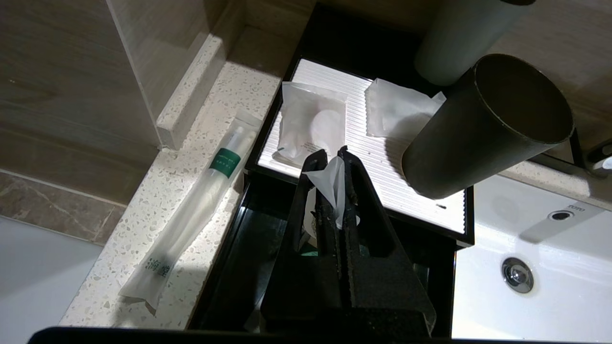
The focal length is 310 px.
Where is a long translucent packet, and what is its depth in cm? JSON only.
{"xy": [143, 287], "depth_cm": 25.2}
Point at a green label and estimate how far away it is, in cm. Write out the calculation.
Position in the image: (226, 160)
Opposite edges: (214, 156), (235, 167)
Size in the image = sqrt((235 - 214)^2 + (167 - 156)^2) = 24 px
Physical size: about 2.5 cm
Distance = focal length * physical size / size in the image = 310 * 2.5 / 24 = 32.3 cm
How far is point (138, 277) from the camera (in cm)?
25.5
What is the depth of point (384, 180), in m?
0.290
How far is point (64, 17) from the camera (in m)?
0.197
